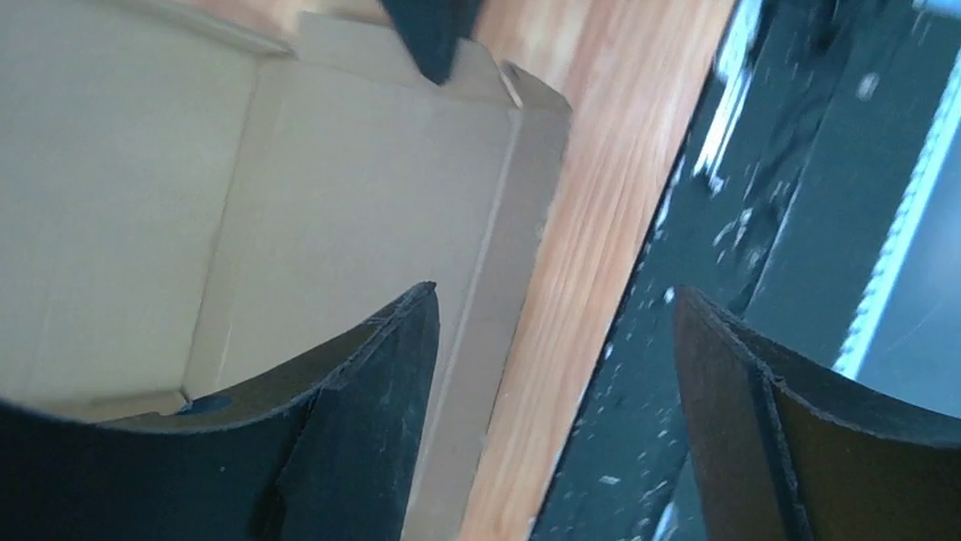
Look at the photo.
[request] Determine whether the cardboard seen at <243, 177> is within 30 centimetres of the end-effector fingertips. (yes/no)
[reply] yes
